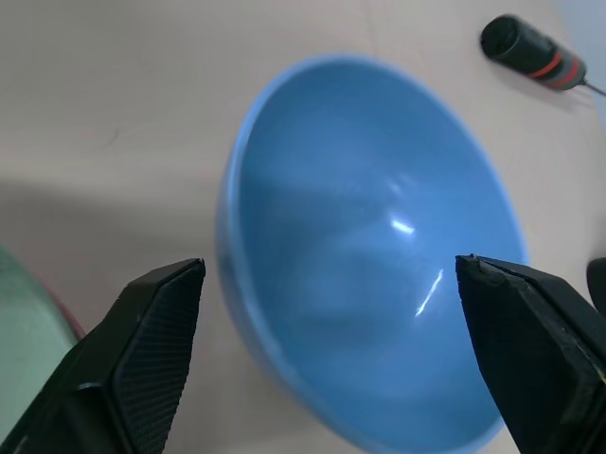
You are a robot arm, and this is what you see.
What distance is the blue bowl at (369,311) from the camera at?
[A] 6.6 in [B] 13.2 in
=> A
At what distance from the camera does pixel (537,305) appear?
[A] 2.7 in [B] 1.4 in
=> A
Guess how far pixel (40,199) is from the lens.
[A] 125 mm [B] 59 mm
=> A
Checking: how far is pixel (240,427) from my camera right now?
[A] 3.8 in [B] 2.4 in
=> A
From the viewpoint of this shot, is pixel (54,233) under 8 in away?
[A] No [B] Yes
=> B
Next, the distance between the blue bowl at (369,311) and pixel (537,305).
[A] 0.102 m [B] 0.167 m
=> A
